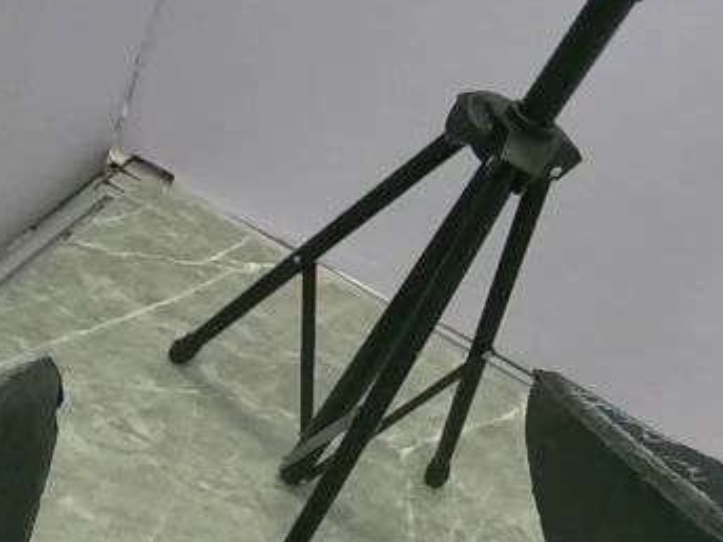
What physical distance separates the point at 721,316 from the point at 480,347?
13.14 inches

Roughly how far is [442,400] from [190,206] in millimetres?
292

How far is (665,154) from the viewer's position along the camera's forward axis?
2.280 ft

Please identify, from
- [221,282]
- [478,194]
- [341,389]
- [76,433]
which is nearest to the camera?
[478,194]

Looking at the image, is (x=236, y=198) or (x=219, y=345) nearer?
(x=219, y=345)

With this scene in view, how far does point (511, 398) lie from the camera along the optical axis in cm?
77.0

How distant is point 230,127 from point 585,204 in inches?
13.00

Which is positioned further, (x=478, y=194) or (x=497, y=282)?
(x=497, y=282)

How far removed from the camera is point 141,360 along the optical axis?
599mm

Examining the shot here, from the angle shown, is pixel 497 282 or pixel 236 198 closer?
pixel 497 282

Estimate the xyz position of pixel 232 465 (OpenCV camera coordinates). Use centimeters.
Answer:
(-9.0, 13.5, 56.5)

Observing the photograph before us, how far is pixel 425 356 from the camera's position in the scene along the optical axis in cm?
76.0

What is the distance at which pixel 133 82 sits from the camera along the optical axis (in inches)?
30.26

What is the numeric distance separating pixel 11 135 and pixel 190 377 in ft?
0.708

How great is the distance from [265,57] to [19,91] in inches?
9.40

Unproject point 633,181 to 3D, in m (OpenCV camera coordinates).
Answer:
(0.231, -0.076, 0.712)

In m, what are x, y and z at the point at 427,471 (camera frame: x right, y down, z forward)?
(0.050, 0.154, 0.634)

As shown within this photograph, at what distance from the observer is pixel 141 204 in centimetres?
73.8

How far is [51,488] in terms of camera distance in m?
0.491

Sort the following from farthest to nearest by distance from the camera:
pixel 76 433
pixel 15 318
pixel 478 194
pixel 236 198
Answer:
1. pixel 236 198
2. pixel 15 318
3. pixel 76 433
4. pixel 478 194

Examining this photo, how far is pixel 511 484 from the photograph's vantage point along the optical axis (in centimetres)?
67.9

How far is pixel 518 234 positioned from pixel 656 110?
29.8 centimetres

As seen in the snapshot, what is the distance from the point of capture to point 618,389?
0.811m
